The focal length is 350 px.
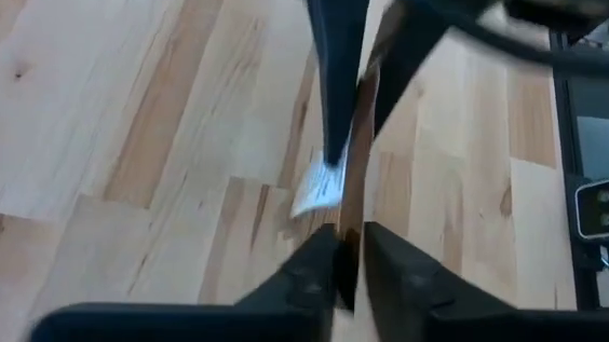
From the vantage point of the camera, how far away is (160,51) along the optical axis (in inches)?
10.58

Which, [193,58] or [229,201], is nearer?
[229,201]

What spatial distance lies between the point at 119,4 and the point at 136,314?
30.8cm

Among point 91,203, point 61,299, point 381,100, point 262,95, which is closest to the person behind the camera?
point 381,100

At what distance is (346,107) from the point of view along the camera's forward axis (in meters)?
0.122

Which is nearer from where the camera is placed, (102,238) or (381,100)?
(381,100)

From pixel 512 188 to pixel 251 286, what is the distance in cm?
22.4

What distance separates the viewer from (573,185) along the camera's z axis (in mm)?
293

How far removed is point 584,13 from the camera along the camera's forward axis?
13.0 cm

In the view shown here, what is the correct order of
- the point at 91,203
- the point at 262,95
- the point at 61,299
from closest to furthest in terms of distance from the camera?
the point at 61,299
the point at 91,203
the point at 262,95

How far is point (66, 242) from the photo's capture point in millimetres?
213

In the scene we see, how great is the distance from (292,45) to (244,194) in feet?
0.439

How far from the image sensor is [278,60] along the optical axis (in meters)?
0.284

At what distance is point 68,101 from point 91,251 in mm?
106

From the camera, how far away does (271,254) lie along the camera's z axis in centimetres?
23.3

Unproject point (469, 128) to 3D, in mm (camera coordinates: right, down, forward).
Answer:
(141, -36, 296)

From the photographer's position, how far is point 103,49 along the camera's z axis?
0.261 m

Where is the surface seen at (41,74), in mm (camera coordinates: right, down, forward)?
(-182, -66, 246)

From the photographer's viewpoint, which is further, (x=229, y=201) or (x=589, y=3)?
(x=229, y=201)

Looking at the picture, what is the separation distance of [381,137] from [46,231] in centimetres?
23.6

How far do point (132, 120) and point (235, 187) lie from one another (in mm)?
86

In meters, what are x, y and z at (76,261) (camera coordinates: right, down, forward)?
(-0.137, 0.055, 0.211)

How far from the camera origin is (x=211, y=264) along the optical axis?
0.734 ft
